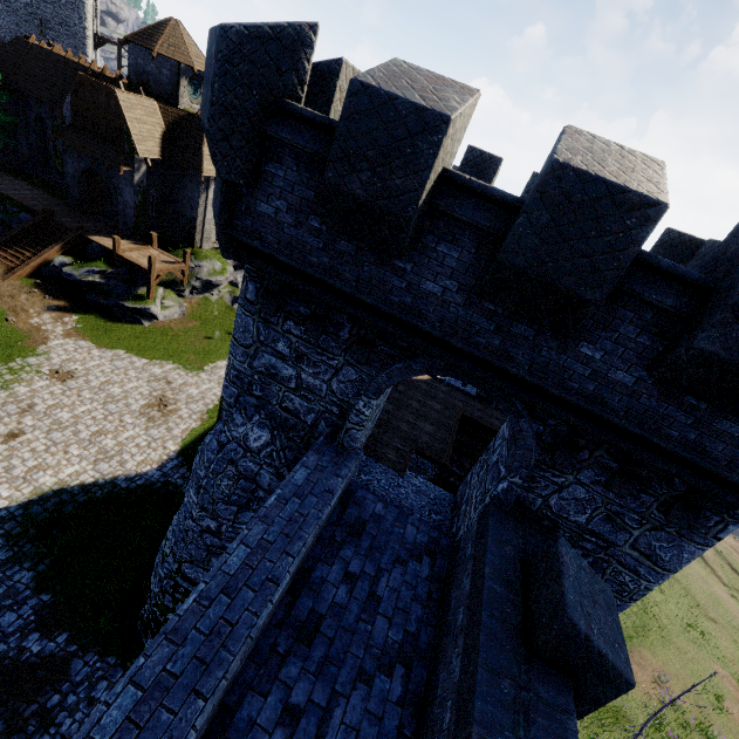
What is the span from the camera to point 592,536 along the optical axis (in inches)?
275

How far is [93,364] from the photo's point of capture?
21.9 meters

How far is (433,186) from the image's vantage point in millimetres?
5107

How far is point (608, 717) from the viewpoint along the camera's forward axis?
17.9 m

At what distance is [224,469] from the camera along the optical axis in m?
8.68

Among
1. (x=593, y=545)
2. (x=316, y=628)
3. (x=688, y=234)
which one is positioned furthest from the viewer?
(x=688, y=234)

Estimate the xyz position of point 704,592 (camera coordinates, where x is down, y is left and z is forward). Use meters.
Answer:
(20.84, -31.33, 34.94)

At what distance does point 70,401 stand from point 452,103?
2260 centimetres

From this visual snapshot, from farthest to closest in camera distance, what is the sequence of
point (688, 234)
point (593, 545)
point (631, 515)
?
point (688, 234), point (593, 545), point (631, 515)

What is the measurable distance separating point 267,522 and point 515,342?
4787 millimetres

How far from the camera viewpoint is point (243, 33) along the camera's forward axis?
484cm

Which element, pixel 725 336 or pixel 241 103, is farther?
pixel 241 103

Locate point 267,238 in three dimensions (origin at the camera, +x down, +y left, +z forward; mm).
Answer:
(-2191, 1706, 6275)

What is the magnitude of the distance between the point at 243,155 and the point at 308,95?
280 centimetres

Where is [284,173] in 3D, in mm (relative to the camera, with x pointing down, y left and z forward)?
(-3000, 1314, 5757)

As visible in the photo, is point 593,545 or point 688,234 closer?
point 593,545

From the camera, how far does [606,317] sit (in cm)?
506

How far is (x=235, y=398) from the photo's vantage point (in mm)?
8687

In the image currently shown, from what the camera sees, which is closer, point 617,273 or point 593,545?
point 617,273

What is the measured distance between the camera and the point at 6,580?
1298 cm

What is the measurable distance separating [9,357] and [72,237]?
9.75m

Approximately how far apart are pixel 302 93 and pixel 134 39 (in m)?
30.7

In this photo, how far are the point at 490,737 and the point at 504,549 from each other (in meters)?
2.62
